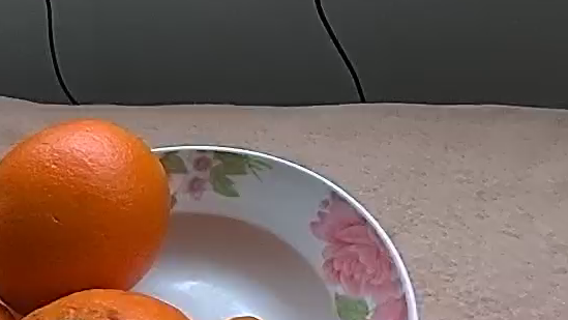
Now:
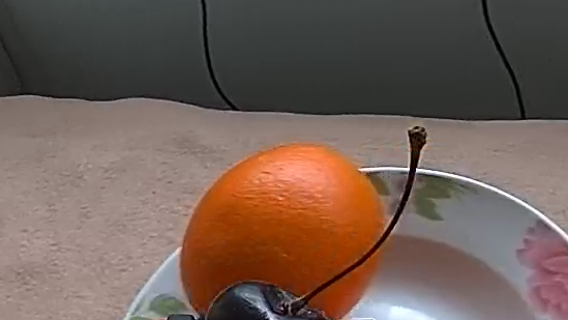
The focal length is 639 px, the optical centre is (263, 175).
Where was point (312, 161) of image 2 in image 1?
[92, 133]
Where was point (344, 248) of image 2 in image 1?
[120, 218]
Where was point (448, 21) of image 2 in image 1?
[284, 16]
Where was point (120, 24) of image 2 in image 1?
out of view
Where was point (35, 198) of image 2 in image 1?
out of view
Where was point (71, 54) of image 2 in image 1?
out of view
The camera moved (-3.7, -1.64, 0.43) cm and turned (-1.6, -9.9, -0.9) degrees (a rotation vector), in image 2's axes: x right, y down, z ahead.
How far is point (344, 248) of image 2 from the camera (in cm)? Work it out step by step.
Same point in image 1: (120, 218)
Lens distortion: small
Without the rotation = (120, 218) rotated by (1.6, 9.9, 0.9) degrees = (232, 198)
Parallax in x = 232 - 344 = -112 px
Pixels from centre = 232 - 263 = -31 px
Depth = (focal length * move right - pixels from centre * move ahead) / parallax = (639 * (-3.7) - (-31) * 0.43) / (-112) = (-2364.3 - (-13.33)) / (-112) = -2350.97 / (-112) = 21.0 cm
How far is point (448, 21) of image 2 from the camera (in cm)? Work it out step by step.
Same point in image 1: (284, 16)
Lens distortion: too large to triangulate
Depth by eye ~ 42.6 cm
